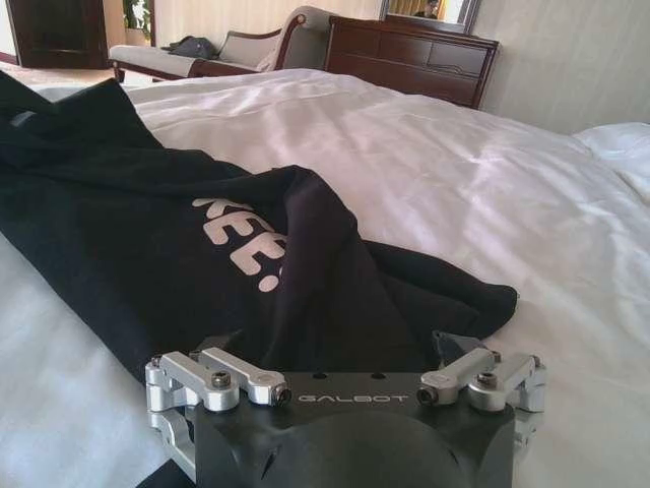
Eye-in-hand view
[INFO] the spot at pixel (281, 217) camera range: 0.33 meters
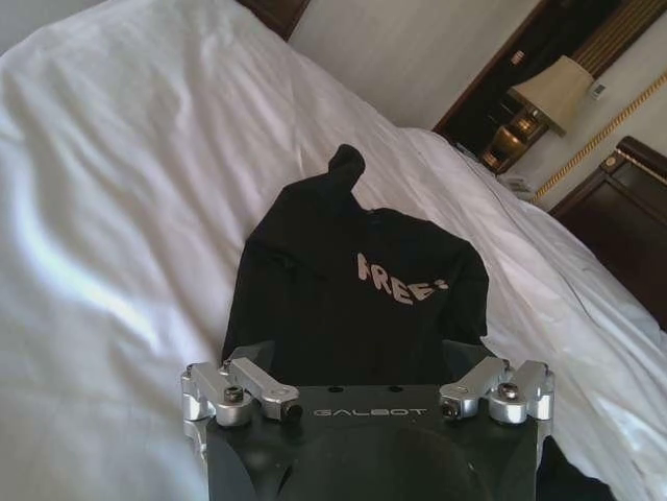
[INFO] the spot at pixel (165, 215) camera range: 0.41 meters
